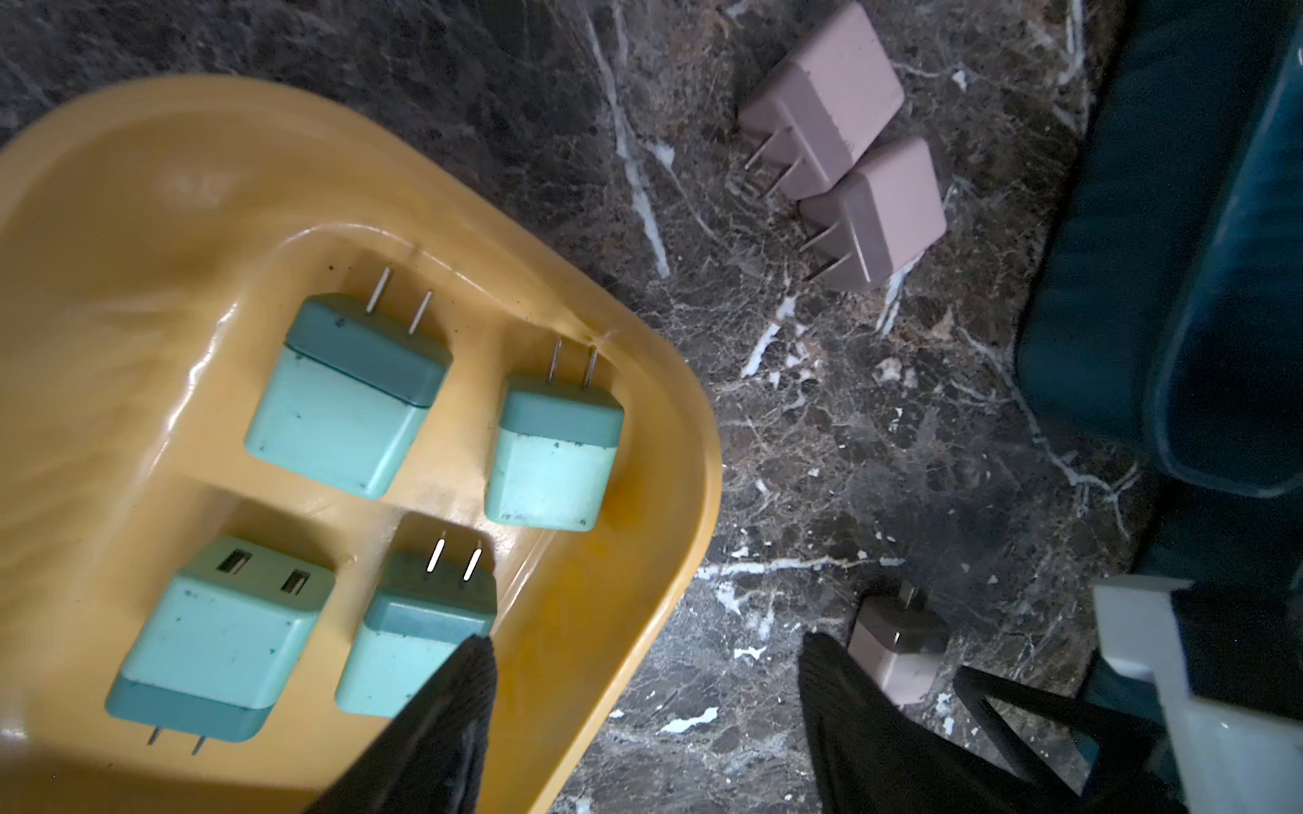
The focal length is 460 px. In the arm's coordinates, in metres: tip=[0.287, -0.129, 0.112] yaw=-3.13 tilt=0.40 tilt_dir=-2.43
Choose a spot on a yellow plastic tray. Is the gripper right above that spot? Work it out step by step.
Yellow plastic tray: at (201, 199)
Where the gripper would land: (582, 510)
Error right in the picture ≈ -0.090 m
Error up in the picture ≈ 0.090 m
Picture right, in the arm's axes = (cos(yaw), sin(yaw)) = (cos(-3.13), sin(-3.13)) = (-1.000, -0.012)
Picture up, in the arm's axes = (-sin(yaw), cos(yaw)) = (0.012, -1.000)
Move = error right × picture right + error up × picture up = -0.090 × (-1.000, -0.012) + 0.090 × (0.012, -1.000) = (0.091, -0.089) m
Goal = tip + move = (0.287, -0.129) + (0.091, -0.089) = (0.378, -0.218) m
Distance to move = √(0.091² + (-0.089)²) = 0.127 m
Lined up (within 0.02 m)? 0.127 ≥ 0.02, so no
